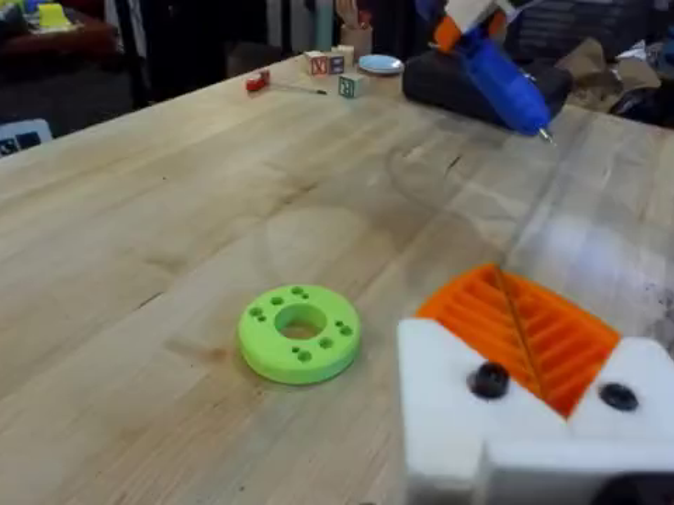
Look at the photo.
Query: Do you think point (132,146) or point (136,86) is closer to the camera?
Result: point (132,146)
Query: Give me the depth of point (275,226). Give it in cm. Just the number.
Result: 51.7
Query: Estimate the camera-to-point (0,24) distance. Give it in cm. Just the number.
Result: 126.5
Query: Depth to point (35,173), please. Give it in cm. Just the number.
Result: 58.1
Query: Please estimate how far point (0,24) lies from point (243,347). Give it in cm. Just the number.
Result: 130.1
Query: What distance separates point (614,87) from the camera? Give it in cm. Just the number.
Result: 140.0
